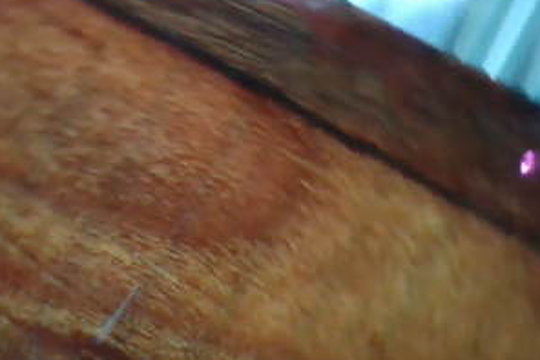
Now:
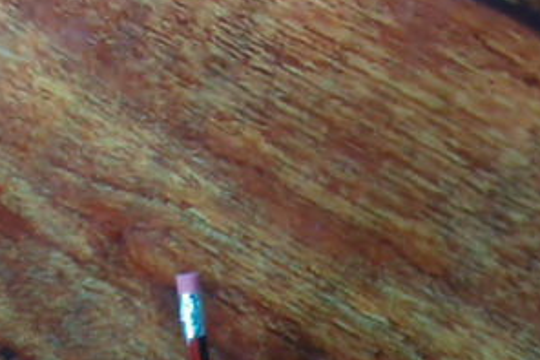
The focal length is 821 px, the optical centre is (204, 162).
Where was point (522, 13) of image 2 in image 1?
out of view
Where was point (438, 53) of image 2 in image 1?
[8, 13]
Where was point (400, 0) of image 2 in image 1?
out of view
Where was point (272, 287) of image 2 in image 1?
out of view
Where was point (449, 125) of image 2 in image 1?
[18, 66]
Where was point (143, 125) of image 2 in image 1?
out of view
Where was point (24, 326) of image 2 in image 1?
out of view
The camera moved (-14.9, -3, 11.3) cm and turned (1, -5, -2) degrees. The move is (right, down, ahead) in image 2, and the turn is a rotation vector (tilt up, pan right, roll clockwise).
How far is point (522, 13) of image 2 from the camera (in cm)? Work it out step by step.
Match in image 1: out of view, so can't triangulate
Depth by eye ≈ 31.4 cm
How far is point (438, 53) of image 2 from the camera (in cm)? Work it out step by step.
Match in image 1: (8, 13)
Lens distortion: small
With the camera's turn undone = (8, 13) rotated by (-1, 5, 2) degrees = (88, 25)
Parallax in x = 88 - 438 = -350 px
Pixels from centre = 88 - 204 = -116 px
Depth = (focal length · move right - pixels from centre · move ahead) / parallax = (821 · (-14.9) - (-116) · 11.3) / (-350) = (-12232.9 - (-1310.8)) / (-350) = -10922.1 / (-350) = 31.2 cm
